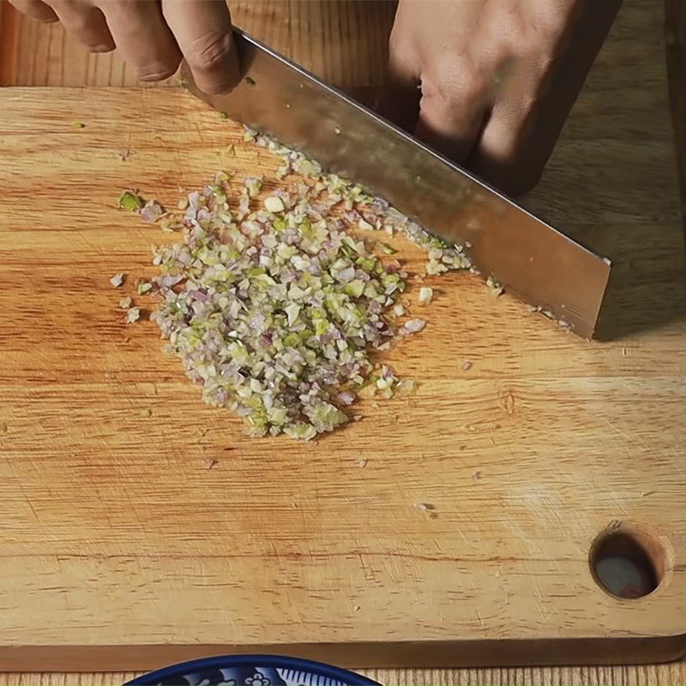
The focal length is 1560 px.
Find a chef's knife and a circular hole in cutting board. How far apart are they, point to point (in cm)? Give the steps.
Chef's knife: at (417, 183), depth ≈ 66.5 cm
Circular hole in cutting board: at (627, 562), depth ≈ 64.2 cm
Offset in the image plane ≈ 18.0 cm
Depth offset = 66.5 - 64.2 = 2.3 cm
Distance = sqrt(offset in the image plane^2 + depth offset^2) = sqrt(18.0^2 + 2.3^2) = 18.1 cm
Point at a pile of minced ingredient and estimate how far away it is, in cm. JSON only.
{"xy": [285, 295], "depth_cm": 66.0}
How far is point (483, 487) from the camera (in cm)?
63.5
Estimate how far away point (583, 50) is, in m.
0.653
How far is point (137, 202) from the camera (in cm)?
68.1
